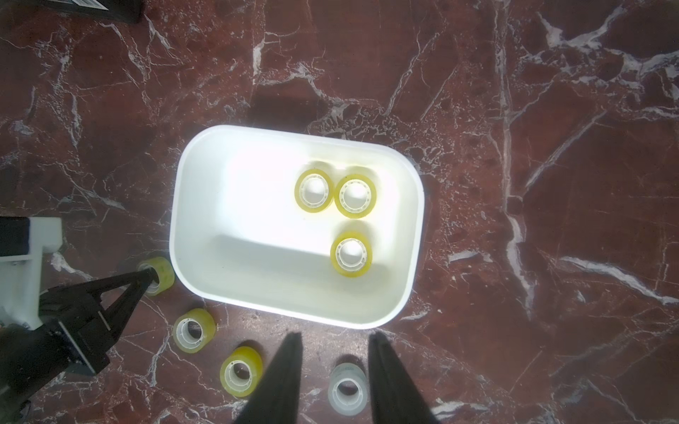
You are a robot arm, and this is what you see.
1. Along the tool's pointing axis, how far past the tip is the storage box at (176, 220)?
Around 14.9 centimeters
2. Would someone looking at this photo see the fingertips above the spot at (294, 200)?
No
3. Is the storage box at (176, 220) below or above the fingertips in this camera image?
Above
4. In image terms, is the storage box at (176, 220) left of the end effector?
Yes
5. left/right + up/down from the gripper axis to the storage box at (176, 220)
Left: 16.2 centimeters; down: 3.1 centimeters
